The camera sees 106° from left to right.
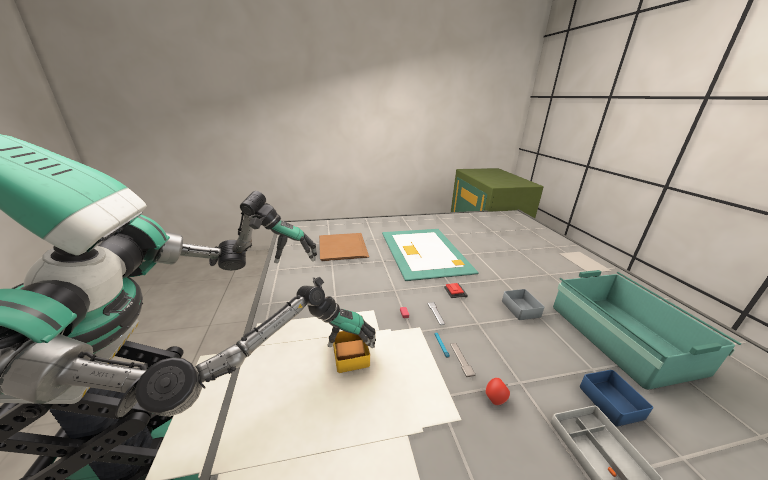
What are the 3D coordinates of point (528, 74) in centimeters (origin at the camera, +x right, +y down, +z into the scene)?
(139.1, -159.4, 282.7)

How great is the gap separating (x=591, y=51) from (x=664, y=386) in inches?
97.49

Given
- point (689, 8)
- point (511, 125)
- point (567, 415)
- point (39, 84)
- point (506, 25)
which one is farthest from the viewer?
point (511, 125)

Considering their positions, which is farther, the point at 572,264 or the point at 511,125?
the point at 511,125

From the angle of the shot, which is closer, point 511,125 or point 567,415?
point 567,415

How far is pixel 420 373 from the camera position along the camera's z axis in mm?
867

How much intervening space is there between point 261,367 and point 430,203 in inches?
102.85

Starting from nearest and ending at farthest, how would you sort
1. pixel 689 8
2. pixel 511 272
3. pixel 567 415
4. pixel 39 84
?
pixel 567 415, pixel 511 272, pixel 689 8, pixel 39 84

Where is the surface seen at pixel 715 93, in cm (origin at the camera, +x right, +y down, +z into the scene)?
(178.1, -78.7, 157.8)

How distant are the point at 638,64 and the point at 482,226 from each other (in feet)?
4.917

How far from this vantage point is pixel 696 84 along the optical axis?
1.654 meters

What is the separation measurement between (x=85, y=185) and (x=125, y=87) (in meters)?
2.356

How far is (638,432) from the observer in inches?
28.80

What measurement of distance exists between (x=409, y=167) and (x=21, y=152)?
8.693 ft

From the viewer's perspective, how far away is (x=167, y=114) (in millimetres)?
2378

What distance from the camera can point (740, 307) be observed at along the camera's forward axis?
5.043 ft

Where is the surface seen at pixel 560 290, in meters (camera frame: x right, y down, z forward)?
(0.671, 0.192, 1.117)

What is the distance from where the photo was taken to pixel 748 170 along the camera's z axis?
1475 mm

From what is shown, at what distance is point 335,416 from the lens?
0.744 meters

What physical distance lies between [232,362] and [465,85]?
9.645ft

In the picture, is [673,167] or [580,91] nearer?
[673,167]

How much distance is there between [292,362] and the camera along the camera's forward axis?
0.891 metres

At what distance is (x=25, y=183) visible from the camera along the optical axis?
0.542 m
